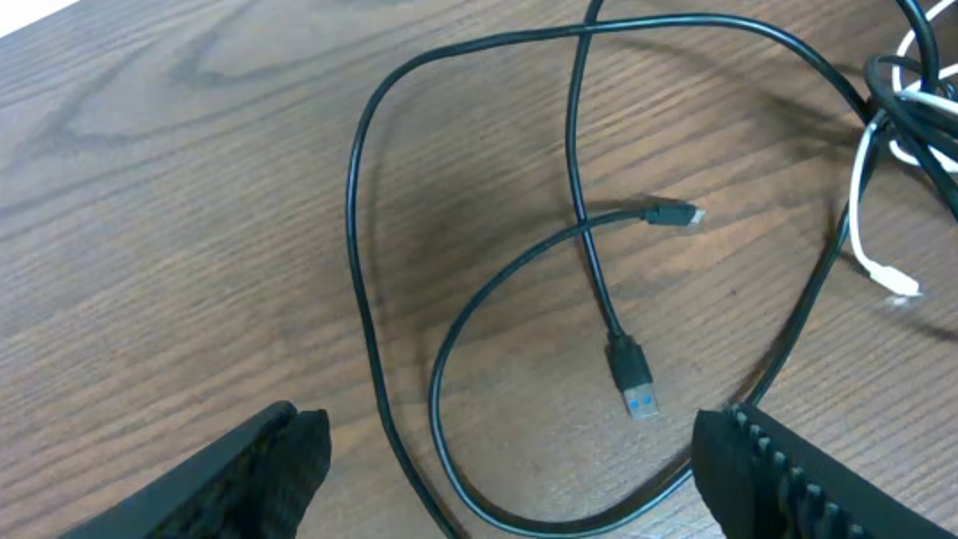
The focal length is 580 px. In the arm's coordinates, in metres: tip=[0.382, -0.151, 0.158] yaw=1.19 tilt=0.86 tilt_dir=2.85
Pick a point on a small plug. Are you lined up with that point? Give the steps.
Small plug: at (624, 351)
Going straight down, the gripper lands at: (549, 459)
Error right in the picture: about 0.034 m
Error up in the picture: about 0.045 m
Picture right, in the arm's axes = (cos(yaw), sin(yaw)) = (cos(1.19), sin(1.19)) = (0.372, 0.928)
Picture up, in the arm's axes = (-sin(yaw), cos(yaw)) = (-0.928, 0.372)
Move = error right * picture right + error up * picture up = 0.034 * (0.372, 0.928) + 0.045 * (-0.928, 0.372) = (-0.029, 0.048) m
Goal = tip + move = (0.382, -0.151) + (-0.029, 0.048) = (0.353, -0.103) m
Length of the move = sqrt((-0.029)^2 + 0.048^2) = 0.056 m
Lined up (within 0.02 m)? 0.056 >= 0.02, so no
